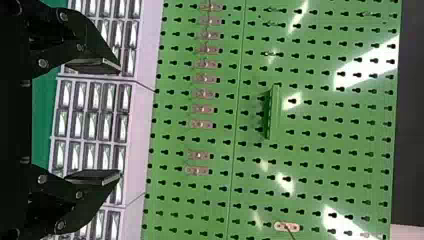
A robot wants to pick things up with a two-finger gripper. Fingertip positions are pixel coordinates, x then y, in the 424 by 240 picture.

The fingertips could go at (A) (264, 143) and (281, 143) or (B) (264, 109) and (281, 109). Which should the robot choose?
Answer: B

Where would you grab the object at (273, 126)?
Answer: [[265, 112], [281, 113]]

